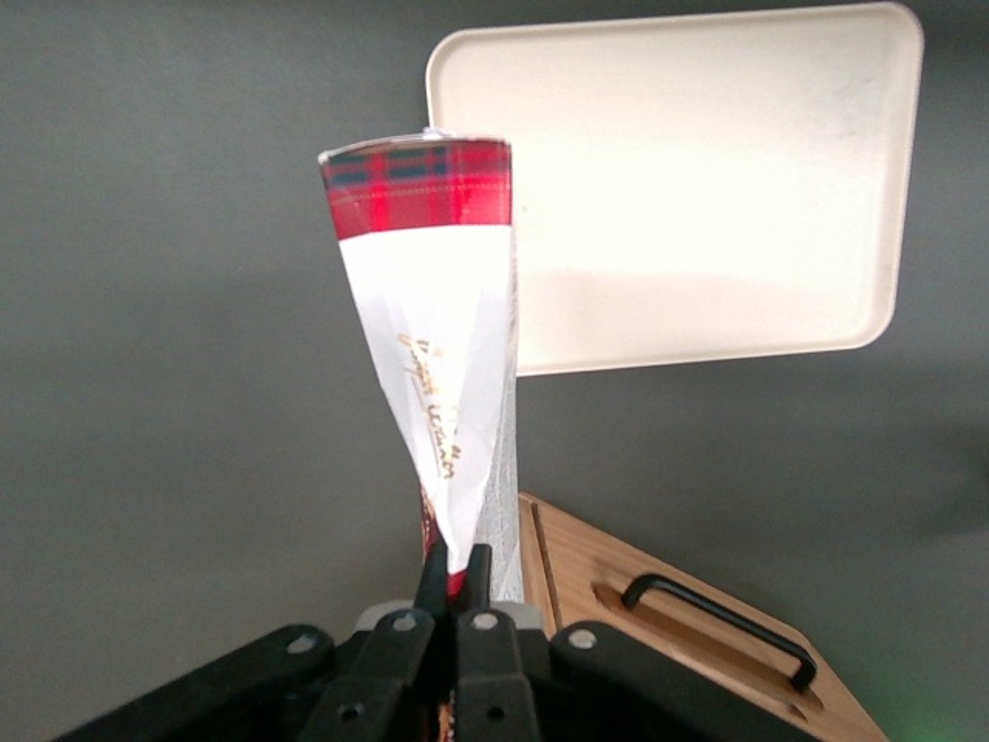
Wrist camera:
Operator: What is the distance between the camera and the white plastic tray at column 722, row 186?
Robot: 483 millimetres
